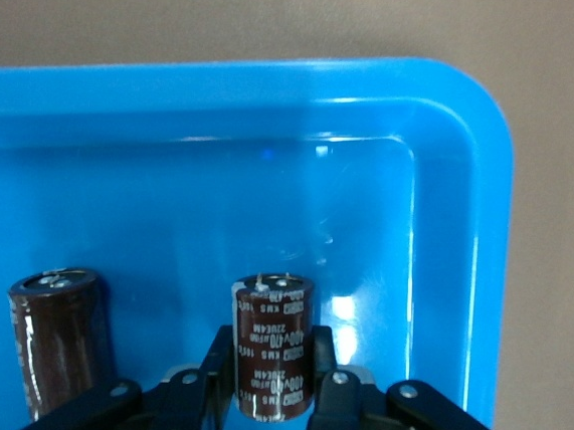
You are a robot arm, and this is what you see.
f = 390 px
Depth estimate for the spot at pixel 270,21, please. In mm, please. Format: JSON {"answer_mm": 149}
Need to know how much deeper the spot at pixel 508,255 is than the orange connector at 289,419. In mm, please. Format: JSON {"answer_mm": null}
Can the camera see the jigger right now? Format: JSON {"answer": false}
Where in the image do you see an upright electrolytic capacitor, and how far from the camera (in mm)? Format: JSON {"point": [272, 347], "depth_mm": 128}
